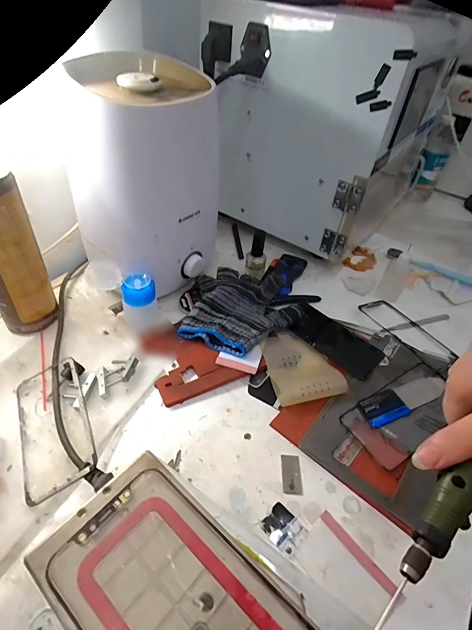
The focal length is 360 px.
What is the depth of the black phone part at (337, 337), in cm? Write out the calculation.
Opposite edges: (297, 306), (381, 361)
Actual size ~ 13.5 cm
Size in pixels = sqrt((381 - 297)**2 + (361 - 306)**2) = 100 px
Depth = focal length * actual size / size in pixels = 360 * 13.5 / 100 = 48.6 cm
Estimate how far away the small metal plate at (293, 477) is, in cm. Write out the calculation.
Opposite edges: (289, 455), (293, 495)
Actual size ~ 4.0 cm
Size in pixels = sqrt((293 - 289)**2 + (495 - 455)**2) = 40 px
Depth = focal length * actual size / size in pixels = 360 * 4.0 / 40 = 36.0 cm
